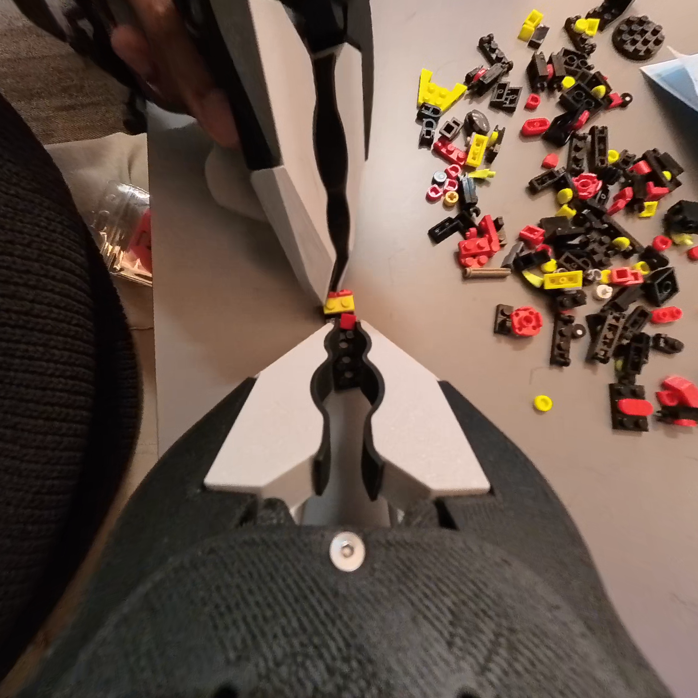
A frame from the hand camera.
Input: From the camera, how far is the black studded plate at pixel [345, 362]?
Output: Around 0.155 m.
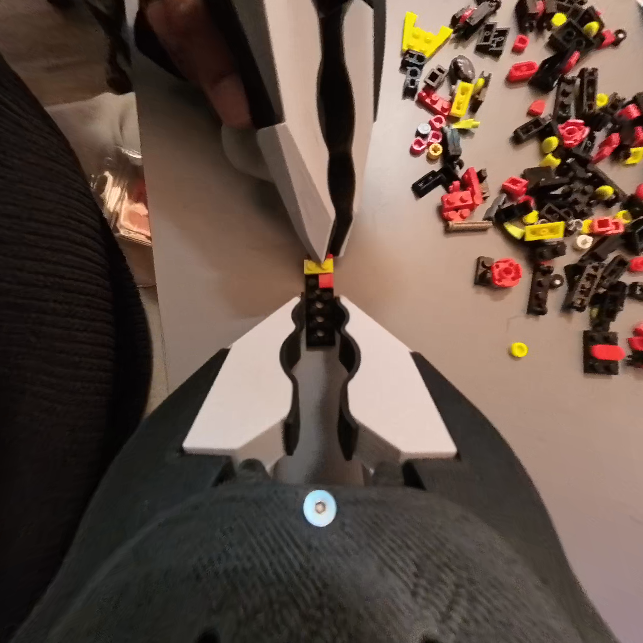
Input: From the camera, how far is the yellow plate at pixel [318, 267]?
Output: Around 0.149 m.
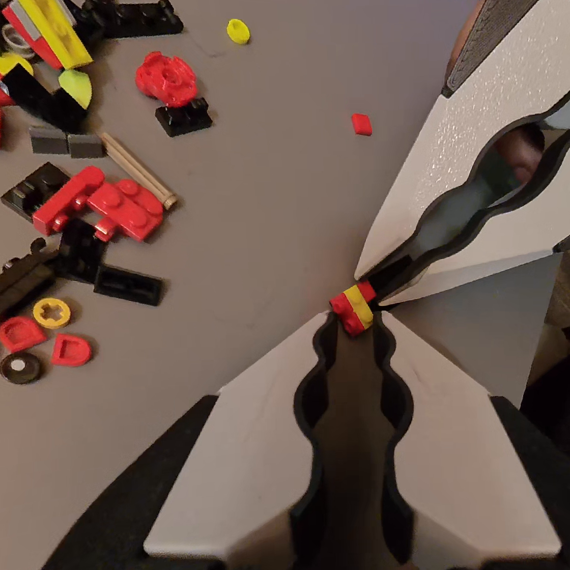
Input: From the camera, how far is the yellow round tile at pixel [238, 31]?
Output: Around 0.179 m.
